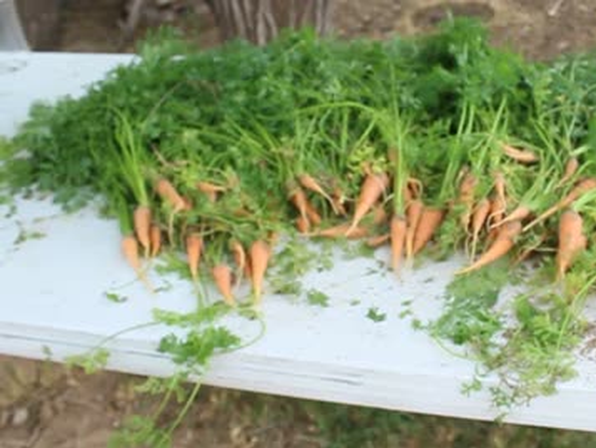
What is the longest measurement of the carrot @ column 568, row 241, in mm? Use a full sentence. In the real world, the longest dimension of the carrot @ column 568, row 241 is about 85 millimeters.
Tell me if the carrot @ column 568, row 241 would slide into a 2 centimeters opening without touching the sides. no
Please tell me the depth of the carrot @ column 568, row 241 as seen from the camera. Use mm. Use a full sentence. The distance between the lens and the carrot @ column 568, row 241 is 1631 millimeters.
